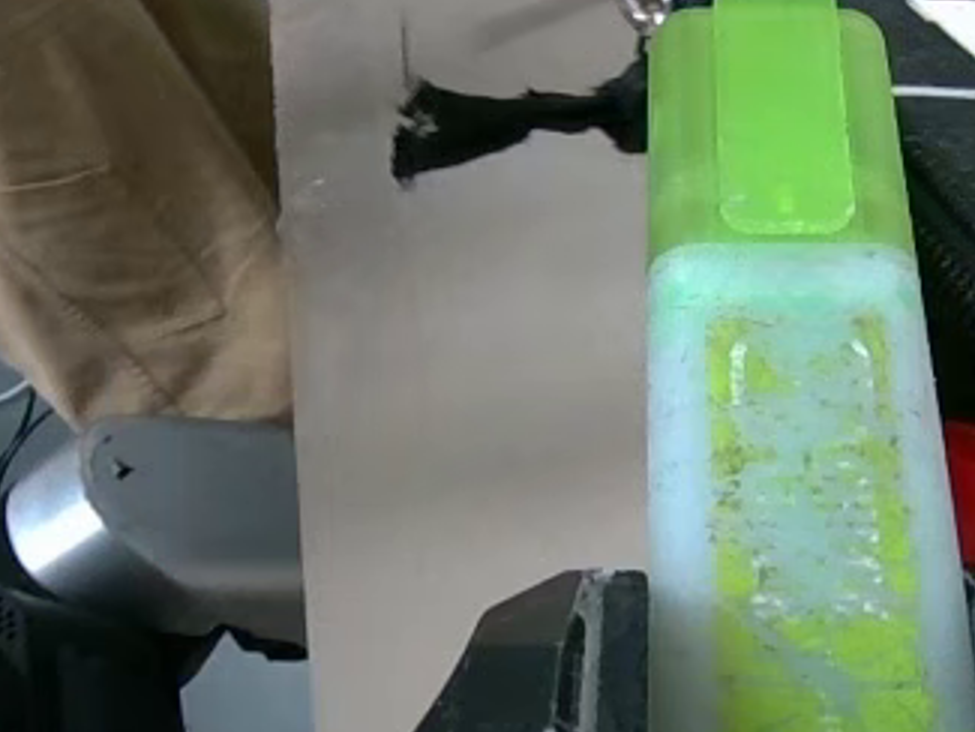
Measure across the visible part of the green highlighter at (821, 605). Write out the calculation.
Actual span ≈ 2.2 cm
Edge pixels: (656, 630), (962, 585)
Span in pixels = sqrt((962 - 656)^2 + (630 - 585)^2) = 309 px
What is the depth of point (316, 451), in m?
0.26
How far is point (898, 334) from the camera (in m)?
0.10
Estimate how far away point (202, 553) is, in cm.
41.0
